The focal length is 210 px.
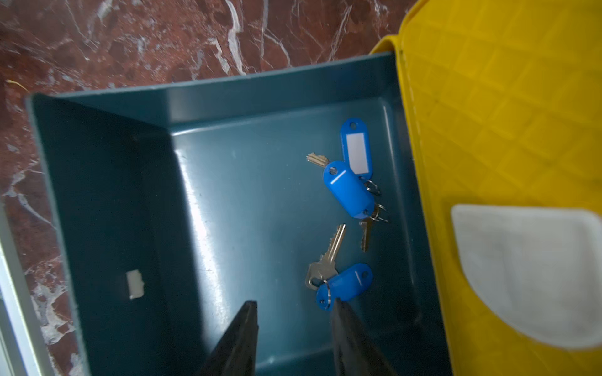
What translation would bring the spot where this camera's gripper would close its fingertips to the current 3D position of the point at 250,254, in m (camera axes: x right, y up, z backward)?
(-0.034, 0.004, -0.066)

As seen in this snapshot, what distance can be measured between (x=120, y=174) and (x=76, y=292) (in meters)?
0.06

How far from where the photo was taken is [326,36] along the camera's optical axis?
0.26 m

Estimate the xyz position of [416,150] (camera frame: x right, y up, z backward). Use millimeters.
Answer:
(57, 17, -98)

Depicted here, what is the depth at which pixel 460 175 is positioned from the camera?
8.1cm

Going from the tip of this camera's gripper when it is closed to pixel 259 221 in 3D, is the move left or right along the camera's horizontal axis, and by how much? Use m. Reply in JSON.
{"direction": "left", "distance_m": 0.027}

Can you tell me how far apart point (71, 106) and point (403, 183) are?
0.21 meters

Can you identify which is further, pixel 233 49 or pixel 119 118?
pixel 233 49

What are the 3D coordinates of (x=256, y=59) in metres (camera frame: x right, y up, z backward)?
(-0.042, 0.135, -0.235)

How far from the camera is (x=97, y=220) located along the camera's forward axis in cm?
10.5

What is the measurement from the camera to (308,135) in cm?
16.6

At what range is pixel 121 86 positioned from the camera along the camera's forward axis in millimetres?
203

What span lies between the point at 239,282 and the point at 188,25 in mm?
242

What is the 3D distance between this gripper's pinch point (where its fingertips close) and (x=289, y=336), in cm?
8.9

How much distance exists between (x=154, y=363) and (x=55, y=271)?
144 mm

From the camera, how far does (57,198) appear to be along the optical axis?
87 millimetres

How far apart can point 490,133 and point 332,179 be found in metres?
0.10

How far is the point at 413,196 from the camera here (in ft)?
0.54

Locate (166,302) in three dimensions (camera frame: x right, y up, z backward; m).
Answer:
(-0.092, -0.076, -0.153)

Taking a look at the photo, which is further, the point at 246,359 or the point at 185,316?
the point at 185,316

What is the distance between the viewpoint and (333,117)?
0.551 ft

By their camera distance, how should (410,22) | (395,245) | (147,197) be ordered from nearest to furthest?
(410,22) < (147,197) < (395,245)

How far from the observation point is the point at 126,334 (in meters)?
0.11

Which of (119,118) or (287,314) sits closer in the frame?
(119,118)

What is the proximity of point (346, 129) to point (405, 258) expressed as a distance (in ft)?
0.36

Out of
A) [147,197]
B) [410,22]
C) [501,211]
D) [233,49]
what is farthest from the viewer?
[233,49]

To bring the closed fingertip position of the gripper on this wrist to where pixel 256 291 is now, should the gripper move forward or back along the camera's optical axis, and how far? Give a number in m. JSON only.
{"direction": "forward", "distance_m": 0.067}
